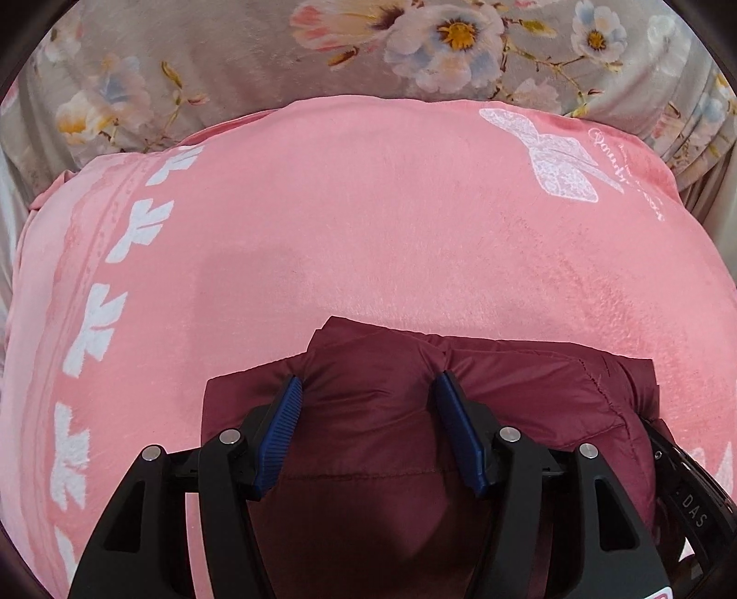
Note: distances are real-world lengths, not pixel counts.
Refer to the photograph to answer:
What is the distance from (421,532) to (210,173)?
17.02 inches

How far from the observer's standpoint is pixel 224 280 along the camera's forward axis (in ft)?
0.74

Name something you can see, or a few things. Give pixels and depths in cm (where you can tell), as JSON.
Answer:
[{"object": "pink blanket", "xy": [369, 221], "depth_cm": 25.1}, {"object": "maroon padded jacket", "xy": [530, 392], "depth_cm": 11.8}, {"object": "floral bedsheet", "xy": [240, 51]}]

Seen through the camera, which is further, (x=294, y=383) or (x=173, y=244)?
(x=173, y=244)

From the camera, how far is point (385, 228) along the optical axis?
245 mm

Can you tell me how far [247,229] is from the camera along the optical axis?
0.846ft

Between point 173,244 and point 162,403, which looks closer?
point 162,403

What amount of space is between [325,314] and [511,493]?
169 mm

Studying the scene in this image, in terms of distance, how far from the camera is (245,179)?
0.30 metres

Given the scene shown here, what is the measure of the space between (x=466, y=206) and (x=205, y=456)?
0.28 m

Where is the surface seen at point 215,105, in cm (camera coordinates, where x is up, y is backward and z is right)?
(35.6, -34.8, -27.2)

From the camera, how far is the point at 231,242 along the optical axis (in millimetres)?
250

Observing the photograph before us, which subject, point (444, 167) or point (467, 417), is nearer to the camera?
point (467, 417)

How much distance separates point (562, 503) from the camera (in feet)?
0.18

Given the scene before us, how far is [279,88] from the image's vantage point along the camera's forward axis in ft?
1.15

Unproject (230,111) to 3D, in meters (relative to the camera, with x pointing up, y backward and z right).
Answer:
(0.352, -0.371, -0.249)

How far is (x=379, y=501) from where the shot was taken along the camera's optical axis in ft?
0.30

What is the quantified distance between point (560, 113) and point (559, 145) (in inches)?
6.14
